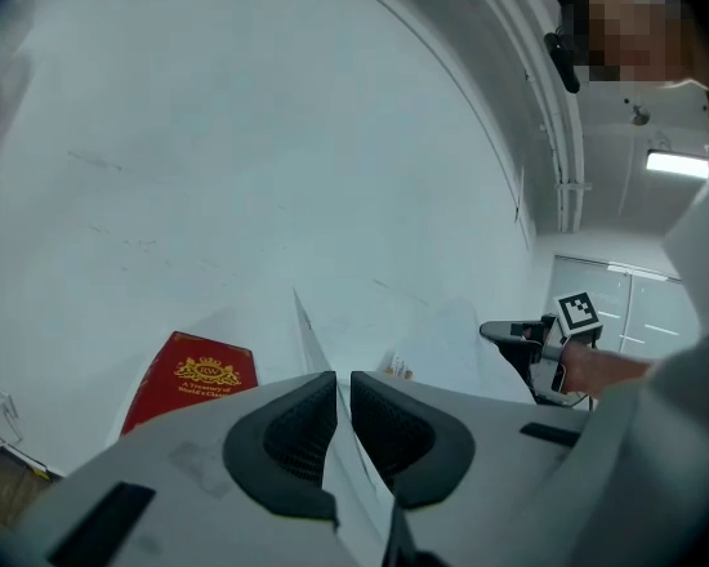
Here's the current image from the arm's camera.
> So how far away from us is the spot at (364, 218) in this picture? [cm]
50.1 cm.
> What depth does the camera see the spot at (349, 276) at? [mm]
511 mm.
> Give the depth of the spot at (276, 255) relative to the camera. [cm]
39.2 cm.
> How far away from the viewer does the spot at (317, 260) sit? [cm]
45.0 cm.
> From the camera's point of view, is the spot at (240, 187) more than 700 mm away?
No.
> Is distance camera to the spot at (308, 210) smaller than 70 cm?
Yes.
